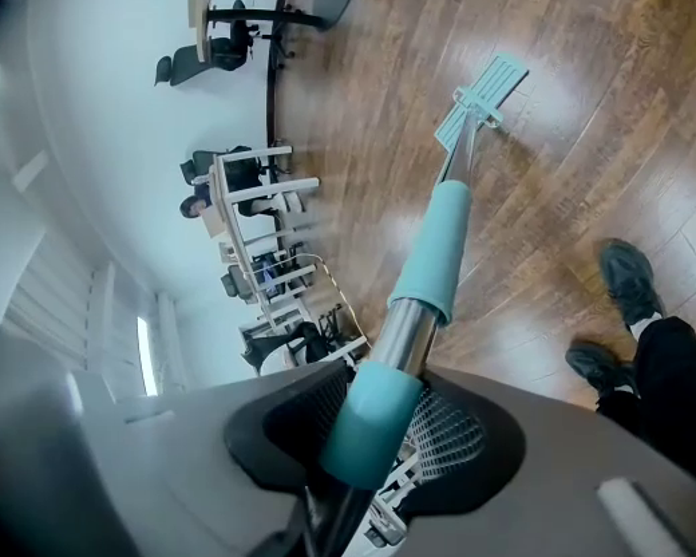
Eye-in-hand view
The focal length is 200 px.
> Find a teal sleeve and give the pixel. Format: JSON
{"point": [378, 422]}
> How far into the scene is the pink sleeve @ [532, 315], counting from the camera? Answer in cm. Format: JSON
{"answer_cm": null}
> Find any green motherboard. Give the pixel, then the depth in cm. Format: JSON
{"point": null, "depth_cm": null}
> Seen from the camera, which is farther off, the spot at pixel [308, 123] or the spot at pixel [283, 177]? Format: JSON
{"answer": "spot at pixel [283, 177]"}
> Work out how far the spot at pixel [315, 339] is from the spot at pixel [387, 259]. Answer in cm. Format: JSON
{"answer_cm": 92.9}
